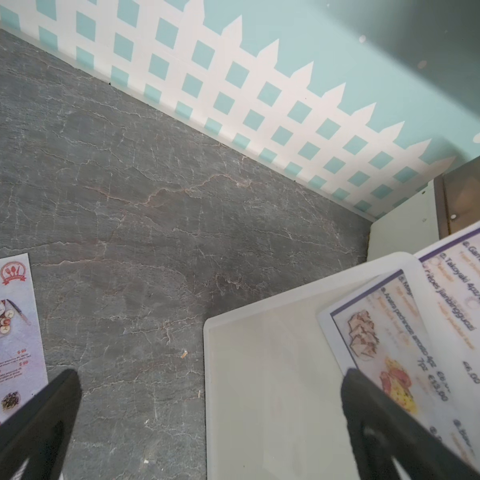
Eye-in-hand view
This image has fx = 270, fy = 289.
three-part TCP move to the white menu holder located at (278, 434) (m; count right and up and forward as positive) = (+0.055, -0.138, +0.058)
